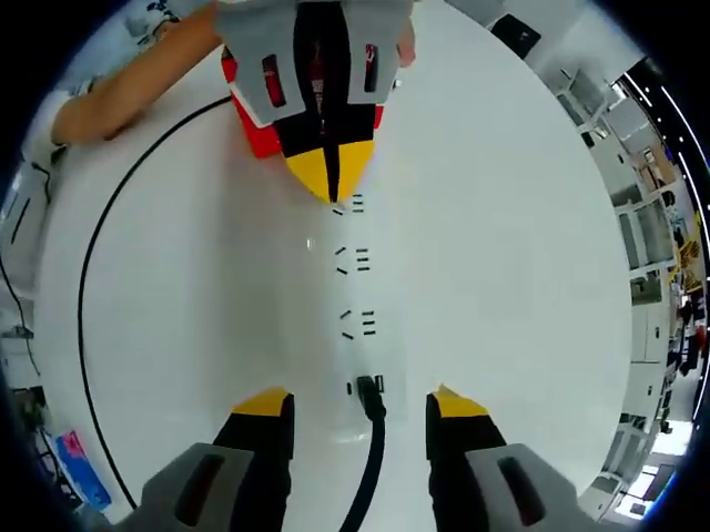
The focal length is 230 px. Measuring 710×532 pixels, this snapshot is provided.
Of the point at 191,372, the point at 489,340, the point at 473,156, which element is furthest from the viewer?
the point at 473,156

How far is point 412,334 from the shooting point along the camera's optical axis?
0.153 m

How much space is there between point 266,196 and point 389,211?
0.300ft

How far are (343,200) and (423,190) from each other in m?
0.065

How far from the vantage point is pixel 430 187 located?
175 millimetres

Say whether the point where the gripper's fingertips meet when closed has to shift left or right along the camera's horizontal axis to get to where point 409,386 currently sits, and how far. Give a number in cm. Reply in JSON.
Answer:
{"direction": "right", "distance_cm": 2.5}

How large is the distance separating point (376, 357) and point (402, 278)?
56 millimetres

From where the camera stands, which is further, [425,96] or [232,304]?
[425,96]

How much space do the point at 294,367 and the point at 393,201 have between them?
13.6 centimetres

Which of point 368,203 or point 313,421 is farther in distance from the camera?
point 368,203

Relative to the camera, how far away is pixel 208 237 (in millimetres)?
145

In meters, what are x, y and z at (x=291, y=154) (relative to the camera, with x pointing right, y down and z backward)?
(-0.034, -0.062, -0.103)

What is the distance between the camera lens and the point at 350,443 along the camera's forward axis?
0.135 metres

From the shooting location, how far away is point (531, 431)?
154 millimetres

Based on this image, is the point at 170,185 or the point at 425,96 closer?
the point at 170,185

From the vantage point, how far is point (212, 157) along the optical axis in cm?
15.5

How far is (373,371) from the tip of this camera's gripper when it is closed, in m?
0.019

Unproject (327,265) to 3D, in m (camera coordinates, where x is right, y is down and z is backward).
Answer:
(-0.020, -0.008, -0.153)

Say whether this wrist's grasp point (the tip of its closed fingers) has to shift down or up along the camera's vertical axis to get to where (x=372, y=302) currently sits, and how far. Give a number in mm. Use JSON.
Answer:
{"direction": "up", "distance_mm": 40}

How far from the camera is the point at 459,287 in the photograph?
0.164 metres

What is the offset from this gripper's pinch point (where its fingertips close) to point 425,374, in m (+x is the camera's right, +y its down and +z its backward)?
(0.036, 0.012, -0.022)

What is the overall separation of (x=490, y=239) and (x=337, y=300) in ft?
0.450

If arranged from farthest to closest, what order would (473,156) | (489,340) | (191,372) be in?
(473,156), (489,340), (191,372)

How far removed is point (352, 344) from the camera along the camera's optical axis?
14.7cm

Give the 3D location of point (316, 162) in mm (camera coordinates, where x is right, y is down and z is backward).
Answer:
(-22, -62, -113)

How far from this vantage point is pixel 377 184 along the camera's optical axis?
16.8 centimetres

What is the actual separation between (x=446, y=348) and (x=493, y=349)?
0.046m
